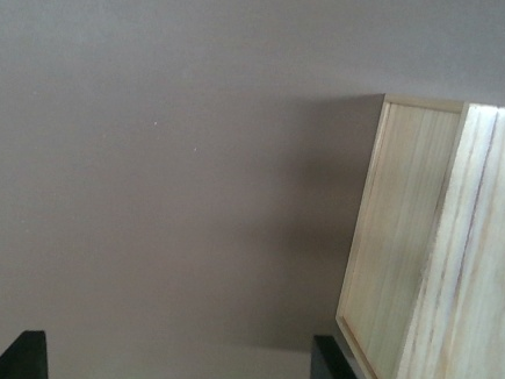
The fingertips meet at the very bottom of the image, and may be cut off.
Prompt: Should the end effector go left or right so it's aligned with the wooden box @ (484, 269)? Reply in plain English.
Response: Relative to my fingers, the wooden box @ (484, 269) is on my right.

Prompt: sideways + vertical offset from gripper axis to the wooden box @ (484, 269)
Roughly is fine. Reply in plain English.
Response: The alignment correction needed for the wooden box @ (484, 269) in the tool frame is 29 cm right and 4 cm down.

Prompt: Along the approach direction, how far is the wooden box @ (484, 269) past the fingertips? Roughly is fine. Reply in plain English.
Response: For the fingertips to be even with the wooden box @ (484, 269), the arm must advance 28 cm.

